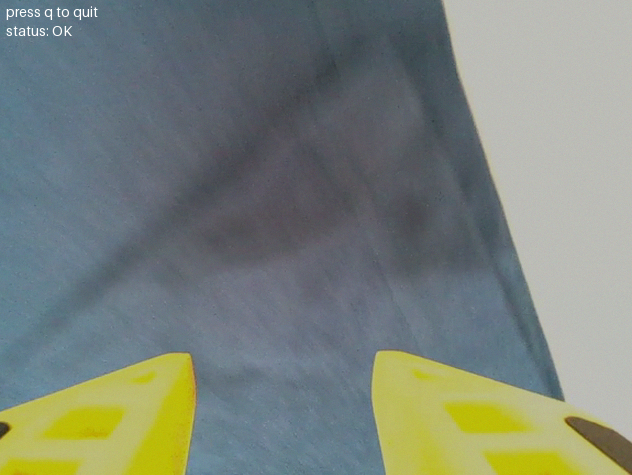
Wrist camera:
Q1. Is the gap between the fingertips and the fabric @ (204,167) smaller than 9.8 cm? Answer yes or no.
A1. Yes

